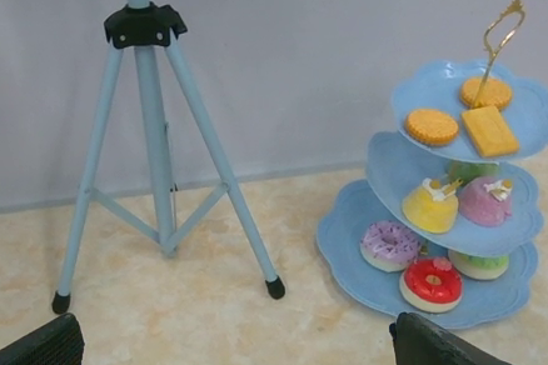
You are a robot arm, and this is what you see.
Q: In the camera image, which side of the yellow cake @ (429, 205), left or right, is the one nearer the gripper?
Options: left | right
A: left
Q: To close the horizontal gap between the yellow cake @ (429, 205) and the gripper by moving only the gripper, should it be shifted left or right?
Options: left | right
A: right
